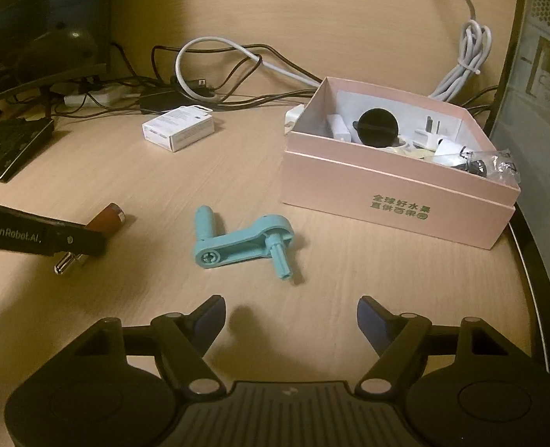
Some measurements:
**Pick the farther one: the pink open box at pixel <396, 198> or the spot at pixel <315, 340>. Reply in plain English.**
The pink open box at pixel <396, 198>, it's more distant.

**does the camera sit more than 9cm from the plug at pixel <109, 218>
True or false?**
true

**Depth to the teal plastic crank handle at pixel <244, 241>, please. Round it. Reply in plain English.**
The camera is 19cm from the teal plastic crank handle at pixel <244, 241>.

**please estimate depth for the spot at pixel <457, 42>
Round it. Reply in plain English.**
30cm or so.

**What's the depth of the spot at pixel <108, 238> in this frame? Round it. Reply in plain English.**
I'd estimate 21cm.

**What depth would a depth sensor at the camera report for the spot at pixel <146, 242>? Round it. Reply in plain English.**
It's about 21cm away.

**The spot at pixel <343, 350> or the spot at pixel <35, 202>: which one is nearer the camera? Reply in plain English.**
I'd say the spot at pixel <343, 350>.

